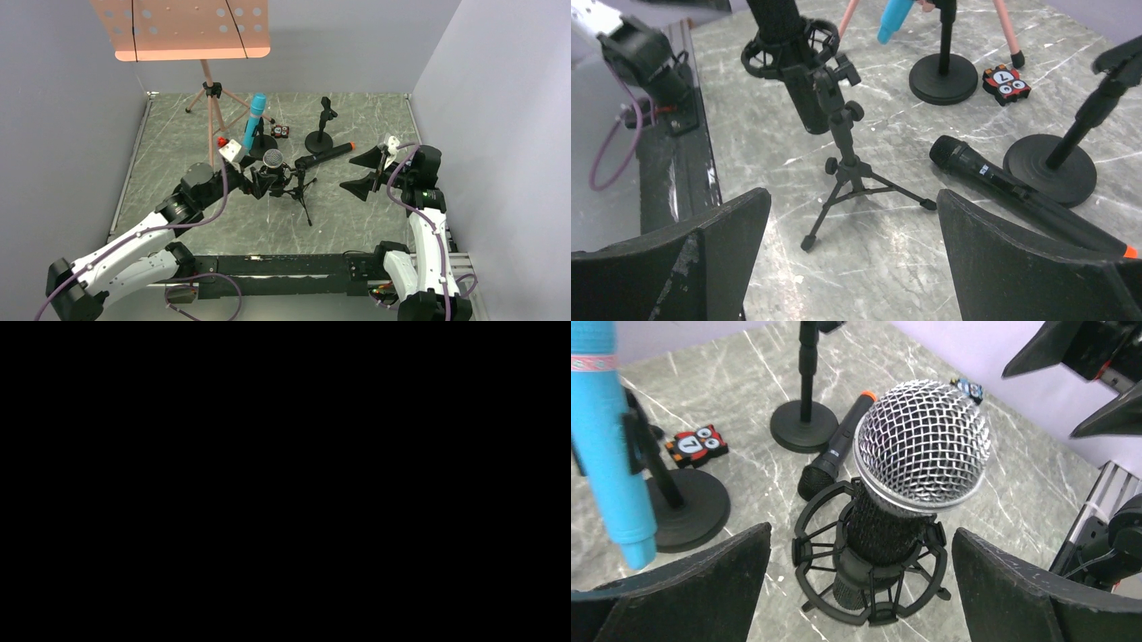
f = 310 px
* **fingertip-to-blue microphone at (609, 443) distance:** 190 mm
